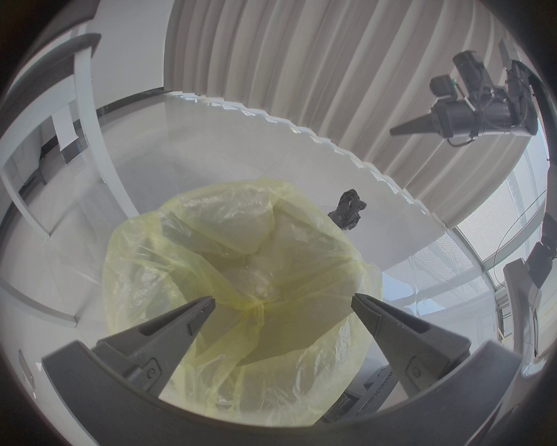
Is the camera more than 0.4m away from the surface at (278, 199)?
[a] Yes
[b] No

b

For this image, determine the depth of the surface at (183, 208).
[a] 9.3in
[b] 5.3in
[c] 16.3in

b

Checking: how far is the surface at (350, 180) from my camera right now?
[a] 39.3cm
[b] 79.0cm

b

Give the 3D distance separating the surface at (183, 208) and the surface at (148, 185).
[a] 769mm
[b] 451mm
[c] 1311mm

b

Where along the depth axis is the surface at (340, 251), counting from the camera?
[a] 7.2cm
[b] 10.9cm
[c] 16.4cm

c

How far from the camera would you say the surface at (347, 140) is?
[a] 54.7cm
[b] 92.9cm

b

